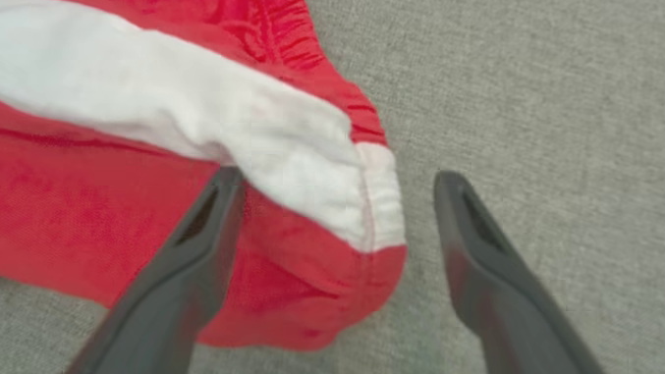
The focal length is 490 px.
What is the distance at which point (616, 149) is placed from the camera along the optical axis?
149 mm

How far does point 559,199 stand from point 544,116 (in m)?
0.03

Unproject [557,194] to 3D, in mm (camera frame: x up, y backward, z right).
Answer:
(-2, -145, 68)

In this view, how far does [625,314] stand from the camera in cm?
13.4

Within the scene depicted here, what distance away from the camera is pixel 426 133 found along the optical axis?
0.15 meters

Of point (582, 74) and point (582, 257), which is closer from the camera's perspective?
point (582, 257)

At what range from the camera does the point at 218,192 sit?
0.310 ft

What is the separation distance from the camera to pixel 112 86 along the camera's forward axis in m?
0.11

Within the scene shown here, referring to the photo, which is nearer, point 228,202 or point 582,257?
point 228,202

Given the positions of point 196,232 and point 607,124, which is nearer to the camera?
point 196,232

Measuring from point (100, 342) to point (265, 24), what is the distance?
0.12 meters

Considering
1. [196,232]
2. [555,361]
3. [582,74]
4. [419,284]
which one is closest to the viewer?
[555,361]

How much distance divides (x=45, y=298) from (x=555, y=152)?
0.525 ft

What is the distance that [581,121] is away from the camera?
0.15 m

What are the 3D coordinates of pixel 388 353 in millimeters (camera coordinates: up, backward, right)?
(-45, -133, 15)

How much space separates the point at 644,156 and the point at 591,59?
0.04 meters

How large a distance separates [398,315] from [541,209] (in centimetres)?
5.4

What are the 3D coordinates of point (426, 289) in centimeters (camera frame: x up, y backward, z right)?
(-2.9, -13.7, 2.7)

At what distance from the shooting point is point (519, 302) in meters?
0.07

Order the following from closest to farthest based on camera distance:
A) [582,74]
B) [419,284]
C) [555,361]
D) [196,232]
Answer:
[555,361] < [196,232] < [419,284] < [582,74]

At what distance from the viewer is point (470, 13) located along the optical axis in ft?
0.55

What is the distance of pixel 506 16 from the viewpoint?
0.551 ft
